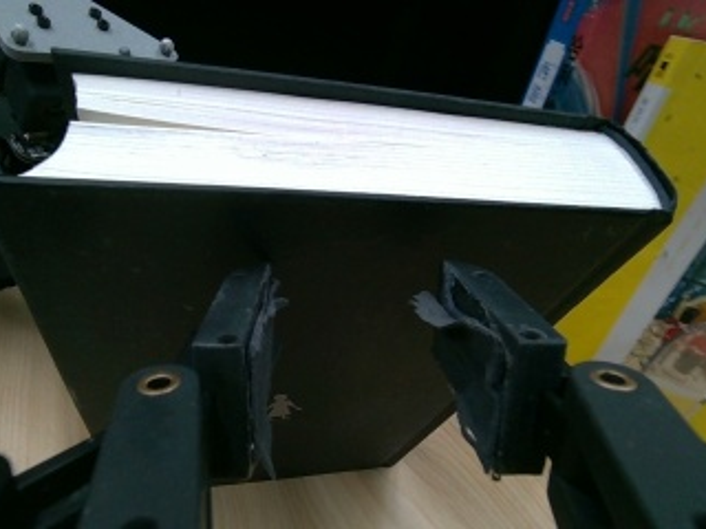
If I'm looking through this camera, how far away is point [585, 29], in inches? Estimated at 10.3in.
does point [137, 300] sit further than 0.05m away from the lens yes
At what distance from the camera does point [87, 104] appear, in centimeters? Around 9.0cm.
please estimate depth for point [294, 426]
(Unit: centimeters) Close to 20.5cm.
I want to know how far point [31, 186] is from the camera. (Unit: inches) I'd estimate 2.9in.
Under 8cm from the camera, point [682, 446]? yes
